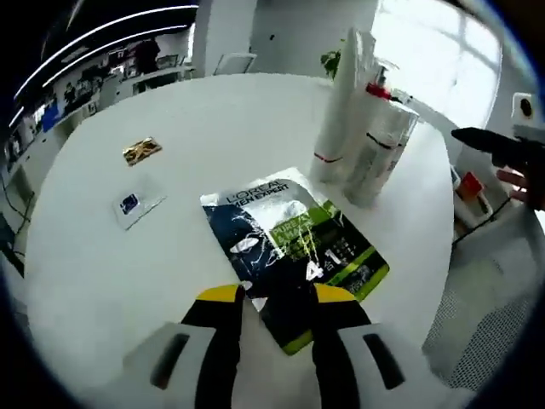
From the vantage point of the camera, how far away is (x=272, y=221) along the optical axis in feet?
0.54

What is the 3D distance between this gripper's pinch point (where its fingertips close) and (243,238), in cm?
4.2

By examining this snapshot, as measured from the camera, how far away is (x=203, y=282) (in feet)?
0.40

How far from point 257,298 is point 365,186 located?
0.491 feet

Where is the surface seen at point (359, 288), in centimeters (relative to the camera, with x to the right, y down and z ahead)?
(6.9, 7.0, 12.6)

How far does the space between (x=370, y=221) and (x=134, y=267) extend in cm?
24.4

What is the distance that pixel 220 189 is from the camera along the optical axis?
0.19 metres

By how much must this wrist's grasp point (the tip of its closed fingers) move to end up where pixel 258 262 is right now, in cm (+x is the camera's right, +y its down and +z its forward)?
(-1.2, -0.5, 1.1)

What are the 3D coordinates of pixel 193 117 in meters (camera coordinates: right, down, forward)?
(-0.181, -0.188, 0.330)

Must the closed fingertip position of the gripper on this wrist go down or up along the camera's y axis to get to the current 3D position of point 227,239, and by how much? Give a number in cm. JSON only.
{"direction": "up", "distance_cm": 2.1}

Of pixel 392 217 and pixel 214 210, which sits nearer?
pixel 214 210

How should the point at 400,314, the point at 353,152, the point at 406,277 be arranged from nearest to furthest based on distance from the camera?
the point at 400,314 < the point at 406,277 < the point at 353,152

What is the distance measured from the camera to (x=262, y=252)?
14.2 centimetres

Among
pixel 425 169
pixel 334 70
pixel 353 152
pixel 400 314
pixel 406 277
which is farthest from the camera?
pixel 334 70

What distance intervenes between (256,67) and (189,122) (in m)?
3.49

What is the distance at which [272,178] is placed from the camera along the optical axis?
0.21m

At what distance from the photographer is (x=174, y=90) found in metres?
0.54

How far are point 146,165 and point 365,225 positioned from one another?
29.7 centimetres

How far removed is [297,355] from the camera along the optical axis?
9.1cm

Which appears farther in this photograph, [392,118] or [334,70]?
[334,70]

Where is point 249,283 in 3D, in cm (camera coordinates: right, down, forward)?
(-2.1, 5.9, 12.4)

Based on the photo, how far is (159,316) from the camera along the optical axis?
0.10 meters

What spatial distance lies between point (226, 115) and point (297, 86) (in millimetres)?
528

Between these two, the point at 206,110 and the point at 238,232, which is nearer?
the point at 238,232

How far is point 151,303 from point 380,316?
0.615ft

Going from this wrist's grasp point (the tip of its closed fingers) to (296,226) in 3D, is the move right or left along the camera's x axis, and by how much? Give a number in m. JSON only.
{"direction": "right", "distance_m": 0.021}

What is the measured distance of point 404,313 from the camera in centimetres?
11.0
